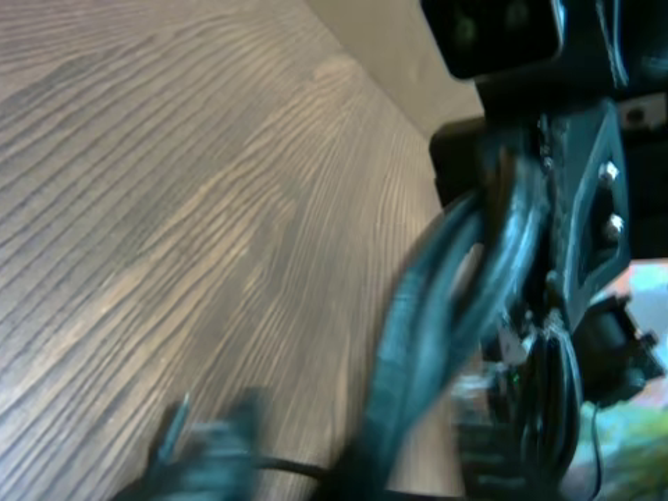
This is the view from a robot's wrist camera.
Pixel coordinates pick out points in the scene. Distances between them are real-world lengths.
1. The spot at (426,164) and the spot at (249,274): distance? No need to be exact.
roughly 562mm
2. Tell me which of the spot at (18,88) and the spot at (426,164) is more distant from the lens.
the spot at (426,164)
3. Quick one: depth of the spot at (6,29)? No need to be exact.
roughly 295mm
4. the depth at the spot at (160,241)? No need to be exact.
roughly 290mm
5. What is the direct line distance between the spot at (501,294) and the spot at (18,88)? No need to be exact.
roughly 307mm
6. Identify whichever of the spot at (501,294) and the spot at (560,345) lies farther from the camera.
the spot at (560,345)
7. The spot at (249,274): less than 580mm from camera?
yes
